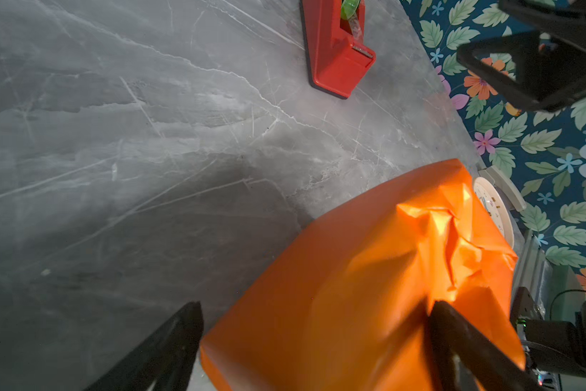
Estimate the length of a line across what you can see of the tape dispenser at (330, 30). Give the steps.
Physical size ~ 7.7 cm
Endpoints: (304, 34), (363, 27)
Size in pixels = sqrt((363 - 304)**2 + (34 - 27)**2) = 59 px
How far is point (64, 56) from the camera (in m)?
0.17
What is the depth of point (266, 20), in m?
0.29
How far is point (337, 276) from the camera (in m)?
0.09
